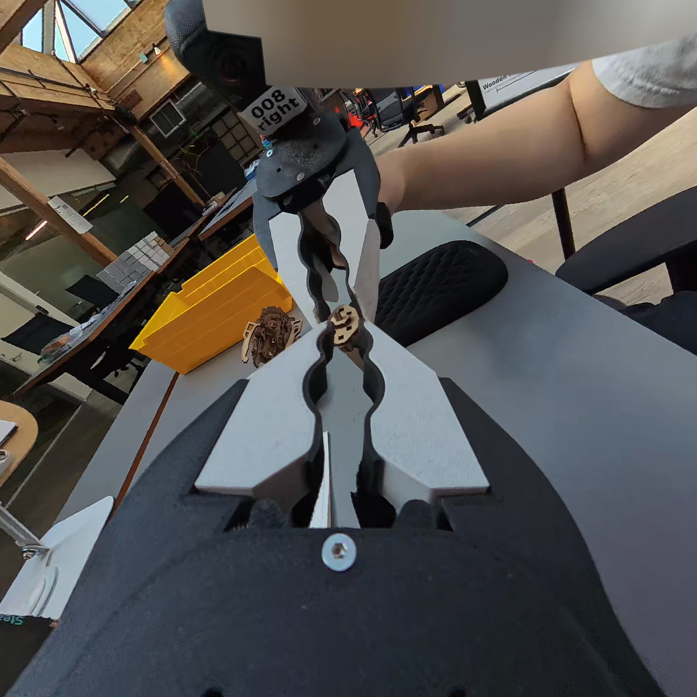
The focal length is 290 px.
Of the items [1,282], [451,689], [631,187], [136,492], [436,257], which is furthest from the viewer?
[1,282]

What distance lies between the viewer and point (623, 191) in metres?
1.329

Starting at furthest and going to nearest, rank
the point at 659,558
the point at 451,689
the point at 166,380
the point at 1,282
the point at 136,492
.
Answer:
the point at 1,282
the point at 166,380
the point at 659,558
the point at 136,492
the point at 451,689

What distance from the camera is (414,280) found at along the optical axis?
349 millimetres

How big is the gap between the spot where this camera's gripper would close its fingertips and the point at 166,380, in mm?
607

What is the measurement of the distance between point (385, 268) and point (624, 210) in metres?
1.459

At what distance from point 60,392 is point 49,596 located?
16.378ft

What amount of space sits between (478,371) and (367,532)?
219mm

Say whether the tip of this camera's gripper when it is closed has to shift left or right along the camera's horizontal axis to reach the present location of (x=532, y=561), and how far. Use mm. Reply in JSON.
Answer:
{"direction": "right", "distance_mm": 33}

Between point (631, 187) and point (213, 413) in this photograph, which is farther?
point (631, 187)

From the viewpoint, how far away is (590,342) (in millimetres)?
213

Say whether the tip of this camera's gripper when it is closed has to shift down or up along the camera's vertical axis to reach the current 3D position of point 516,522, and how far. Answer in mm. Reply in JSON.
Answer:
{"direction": "down", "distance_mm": 49}

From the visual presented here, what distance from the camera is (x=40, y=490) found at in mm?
2742

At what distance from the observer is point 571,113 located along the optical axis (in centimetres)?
29.4

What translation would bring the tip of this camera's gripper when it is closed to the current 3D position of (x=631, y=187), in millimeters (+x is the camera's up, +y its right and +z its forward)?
(711, 1280, 1168)

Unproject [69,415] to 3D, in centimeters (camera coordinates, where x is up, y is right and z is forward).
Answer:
(-90.5, -379.6, 397.4)

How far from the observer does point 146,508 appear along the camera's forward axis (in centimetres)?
6.1

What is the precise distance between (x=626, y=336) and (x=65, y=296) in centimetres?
642.8

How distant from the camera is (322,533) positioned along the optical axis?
5.3 centimetres

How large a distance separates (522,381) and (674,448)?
0.271 feet

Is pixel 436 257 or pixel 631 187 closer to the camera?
pixel 436 257

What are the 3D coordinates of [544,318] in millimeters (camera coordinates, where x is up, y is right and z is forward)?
(25, 164, 245)

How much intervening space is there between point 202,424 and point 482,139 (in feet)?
1.160

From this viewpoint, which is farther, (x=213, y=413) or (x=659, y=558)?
(x=659, y=558)

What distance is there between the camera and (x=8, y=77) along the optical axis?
3.888m

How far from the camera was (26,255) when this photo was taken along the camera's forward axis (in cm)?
433.6

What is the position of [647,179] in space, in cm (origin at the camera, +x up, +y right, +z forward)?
(75.1, 132.9, 130.0)
